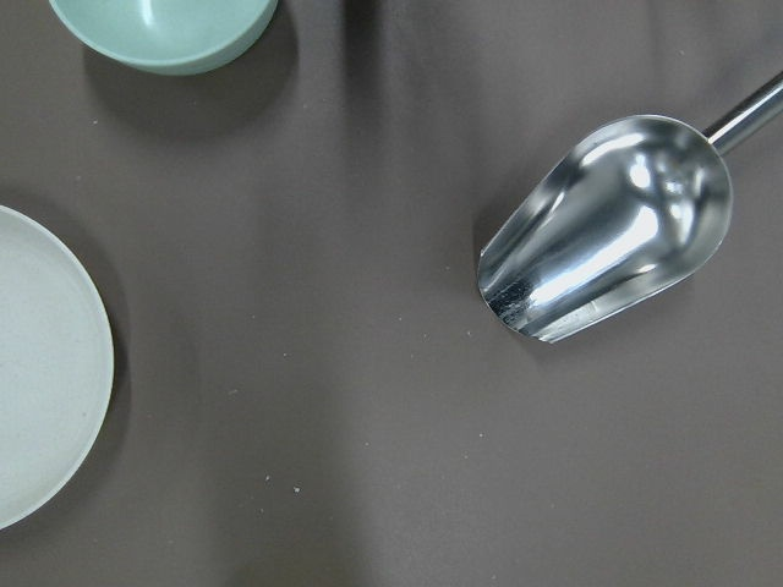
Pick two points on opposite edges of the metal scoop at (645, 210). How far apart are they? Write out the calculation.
Real size ≈ 10.0 cm
Edge pixels: (603, 126), (681, 282)
Apparent size = sqrt((681 - 603)^2 + (282 - 126)^2) = 174 px
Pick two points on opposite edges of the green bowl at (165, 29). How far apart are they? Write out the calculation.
Real size ≈ 9.7 cm
Edge pixels: (76, 37), (259, 37)
Apparent size = 259 - 76 = 183 px
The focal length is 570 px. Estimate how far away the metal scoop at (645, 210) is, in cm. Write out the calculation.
Depth = focal length * real size / apparent size = 570 * 10.0 / 174 = 32.8 cm
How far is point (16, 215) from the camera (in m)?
0.336
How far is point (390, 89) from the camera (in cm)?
35.9
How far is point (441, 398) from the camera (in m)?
0.351
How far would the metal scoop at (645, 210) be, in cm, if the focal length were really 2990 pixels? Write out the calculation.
Depth = focal length * real size / apparent size = 2990 * 10.0 / 174 = 171.8 cm
